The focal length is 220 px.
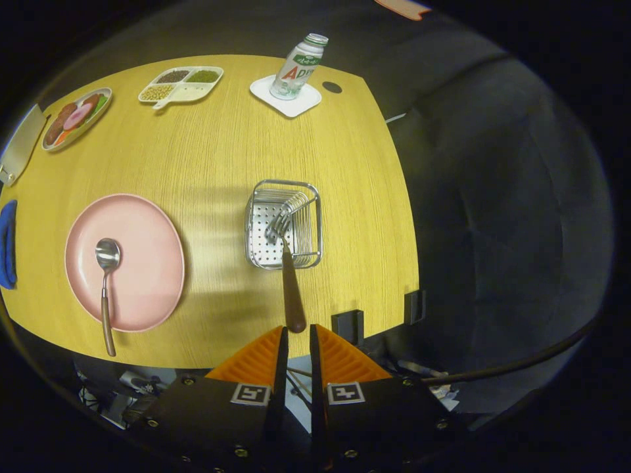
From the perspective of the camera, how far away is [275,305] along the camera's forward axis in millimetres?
294

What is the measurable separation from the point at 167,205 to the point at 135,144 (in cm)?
15.8

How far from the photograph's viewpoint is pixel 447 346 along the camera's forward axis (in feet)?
2.06

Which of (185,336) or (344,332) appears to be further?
(344,332)

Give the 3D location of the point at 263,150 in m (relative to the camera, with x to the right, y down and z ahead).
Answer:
(-0.085, -0.166, 0.327)

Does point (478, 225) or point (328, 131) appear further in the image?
point (478, 225)

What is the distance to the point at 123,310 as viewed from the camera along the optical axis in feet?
0.62

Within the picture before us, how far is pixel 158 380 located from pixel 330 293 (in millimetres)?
1141

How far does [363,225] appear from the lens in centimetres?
38.2

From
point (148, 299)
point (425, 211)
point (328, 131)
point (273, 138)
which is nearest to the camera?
point (148, 299)

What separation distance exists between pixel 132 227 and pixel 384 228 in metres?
0.42

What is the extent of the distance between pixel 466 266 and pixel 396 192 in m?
0.41

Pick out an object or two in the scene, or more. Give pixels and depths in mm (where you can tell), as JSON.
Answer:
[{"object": "wooden table", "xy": [218, 157], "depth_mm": 294}, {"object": "wire cutlery holder", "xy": [316, 224]}, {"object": "blue cloth", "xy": [4, 243]}, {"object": "bottle", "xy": [301, 65]}, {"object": "pink plate", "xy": [152, 257], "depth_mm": 224}, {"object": "fork", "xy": [290, 283]}]

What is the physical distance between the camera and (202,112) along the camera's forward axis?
0.962 ft

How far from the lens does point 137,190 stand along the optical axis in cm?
23.1

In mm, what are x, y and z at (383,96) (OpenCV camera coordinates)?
(275, -627, 636)

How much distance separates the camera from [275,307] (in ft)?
0.96

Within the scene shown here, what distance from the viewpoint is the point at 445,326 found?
654mm
